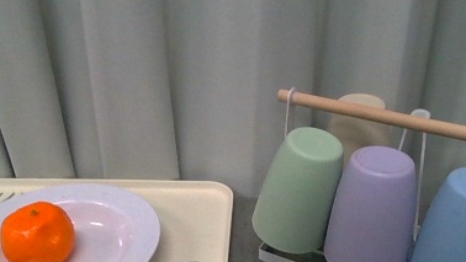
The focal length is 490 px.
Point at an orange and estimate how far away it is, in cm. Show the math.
Pixel: (37, 234)
Endpoints: (2, 246), (72, 228)
Apparent span = sqrt((72 - 2)^2 + (246 - 228)^2) = 72 px
Actual span ≈ 7.1 cm
Distance = focal length * actual span / apparent span = 490 * 7.1 / 72 = 48.3 cm
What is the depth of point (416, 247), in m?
0.428
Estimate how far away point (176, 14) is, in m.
0.568
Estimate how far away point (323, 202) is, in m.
0.446
